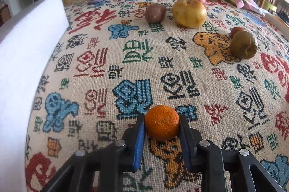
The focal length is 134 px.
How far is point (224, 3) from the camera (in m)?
0.390
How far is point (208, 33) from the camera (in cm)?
23.3
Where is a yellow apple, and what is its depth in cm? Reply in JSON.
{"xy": [189, 13], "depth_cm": 20.5}
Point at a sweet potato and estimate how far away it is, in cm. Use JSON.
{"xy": [155, 12], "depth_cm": 21.3}
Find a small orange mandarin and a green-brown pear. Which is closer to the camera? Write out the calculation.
Small orange mandarin: at (162, 122), depth ≈ 10.1 cm
Green-brown pear: at (243, 44), depth ≈ 16.6 cm
Depths: 10.1 < 16.6
Closer: small orange mandarin
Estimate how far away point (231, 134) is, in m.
0.119
